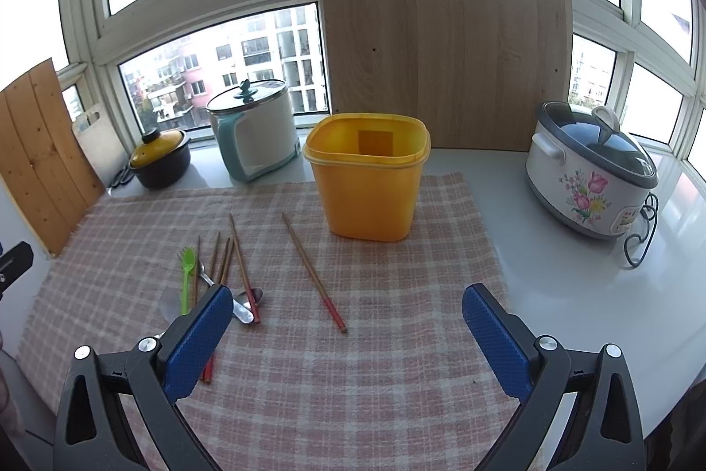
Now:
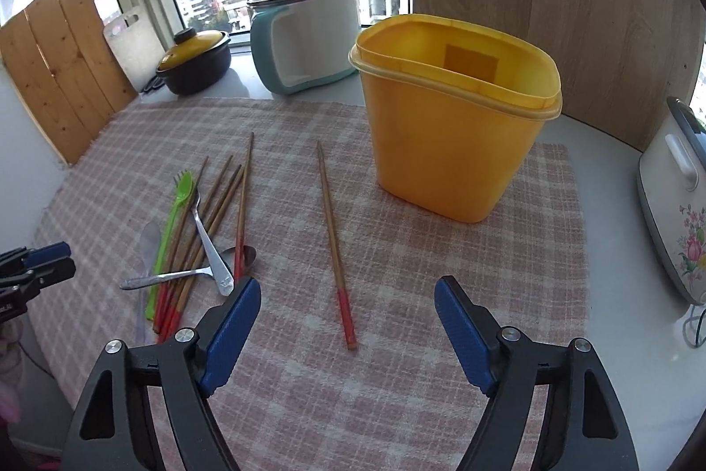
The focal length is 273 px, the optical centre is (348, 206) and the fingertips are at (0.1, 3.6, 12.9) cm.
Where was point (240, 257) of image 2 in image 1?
[251, 297]
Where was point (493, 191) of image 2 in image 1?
[405, 219]
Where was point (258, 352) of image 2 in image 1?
[282, 354]
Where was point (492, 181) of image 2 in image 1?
[402, 213]
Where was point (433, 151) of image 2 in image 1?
[362, 201]
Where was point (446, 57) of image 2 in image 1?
[359, 139]
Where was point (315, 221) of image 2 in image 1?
[296, 264]
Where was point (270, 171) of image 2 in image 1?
[254, 239]
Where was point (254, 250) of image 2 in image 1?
[260, 290]
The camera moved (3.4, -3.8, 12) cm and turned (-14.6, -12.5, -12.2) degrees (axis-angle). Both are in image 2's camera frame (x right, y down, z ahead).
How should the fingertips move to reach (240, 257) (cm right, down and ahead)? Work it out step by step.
Match in image 1: (251, 297)
Lens distortion: too large to triangulate
Depth by eye: about 22.2 cm
Right of the camera: about -9.4 cm
Down from the camera: about 4.4 cm
Offset = (right, down, depth) - fingertips = (-9.4, 4.4, 22.2) - (0.1, 3.6, 12.9) = (-9.5, 0.8, 9.3) cm
Would the fingertips close on that exact spot? no
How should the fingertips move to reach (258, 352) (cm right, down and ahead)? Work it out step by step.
Match in image 1: (282, 354)
Lens distortion: large, but it mostly cancels out here
With the camera's turn undone = (282, 354) rotated by (14.6, 12.5, 12.2) degrees = (327, 261)
Parallax in y = 261 - 352 = -91 px
Pixels from centre = 261 - 206 = 55 px
Depth = (focal length * move down - pixels from centre * move ahead) / parallax = (273 * (-3.8) - 55 * 12) / (-91) = (-1037.4 - 660) / (-91) = -1697.4 / (-91) = 18.7 cm
Right of the camera: about -7.2 cm
Down from the camera: about 11.6 cm
Offset = (right, down, depth) - fingertips = (-7.2, 11.6, 18.7) - (0.1, 3.6, 12.9) = (-7.3, 8.0, 5.8) cm
Would the fingertips close on that exact spot? no
